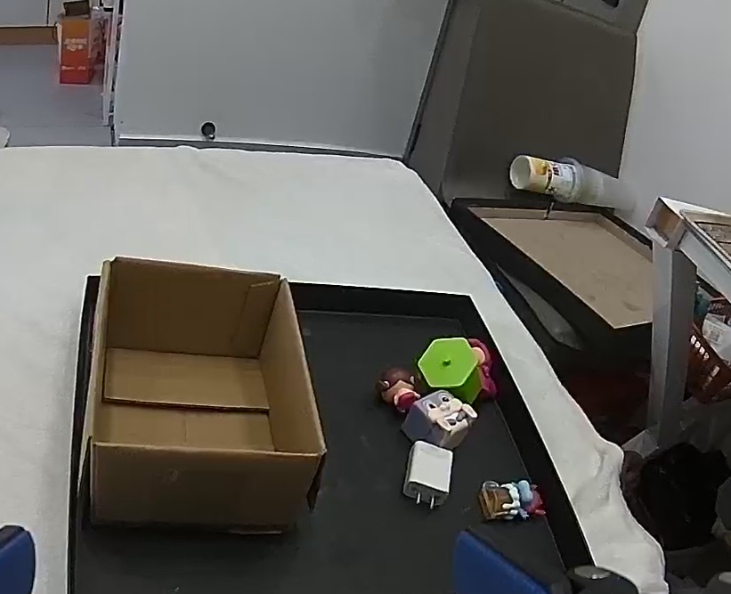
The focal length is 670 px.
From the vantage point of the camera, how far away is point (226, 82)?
185.5 cm

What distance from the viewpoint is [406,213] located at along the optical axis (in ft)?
3.111

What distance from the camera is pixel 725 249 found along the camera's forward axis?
589mm

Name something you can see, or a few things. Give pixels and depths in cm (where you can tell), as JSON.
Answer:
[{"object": "green hexagonal block", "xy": [450, 366], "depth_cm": 61.0}, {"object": "low dark table", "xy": [565, 260]}, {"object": "black tray", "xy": [344, 581], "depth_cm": 45.6}, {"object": "grey cube toy", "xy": [437, 421], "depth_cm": 56.3}, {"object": "white charger", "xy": [427, 475], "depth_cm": 53.8}, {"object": "empty cardboard box", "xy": [201, 393], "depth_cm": 54.7}]

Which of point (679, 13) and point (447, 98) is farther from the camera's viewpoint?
point (447, 98)

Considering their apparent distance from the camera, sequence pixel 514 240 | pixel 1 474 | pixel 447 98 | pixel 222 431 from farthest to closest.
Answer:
pixel 447 98 > pixel 514 240 > pixel 222 431 > pixel 1 474

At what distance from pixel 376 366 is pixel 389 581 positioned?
237 millimetres

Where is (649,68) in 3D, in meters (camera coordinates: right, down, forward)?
(0.579, -0.462, 1.195)

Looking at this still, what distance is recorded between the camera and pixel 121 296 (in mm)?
529

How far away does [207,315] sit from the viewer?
0.560 meters

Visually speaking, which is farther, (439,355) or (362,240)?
(362,240)

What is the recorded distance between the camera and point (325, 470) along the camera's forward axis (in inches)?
21.09

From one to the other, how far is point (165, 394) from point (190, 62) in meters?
1.499

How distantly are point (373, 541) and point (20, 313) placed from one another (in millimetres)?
394

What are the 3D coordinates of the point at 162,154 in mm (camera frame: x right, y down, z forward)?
(-286, -211, 920)

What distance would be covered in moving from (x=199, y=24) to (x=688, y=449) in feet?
5.195

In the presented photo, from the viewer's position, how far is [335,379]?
2.049ft

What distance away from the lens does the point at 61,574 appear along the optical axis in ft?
1.280
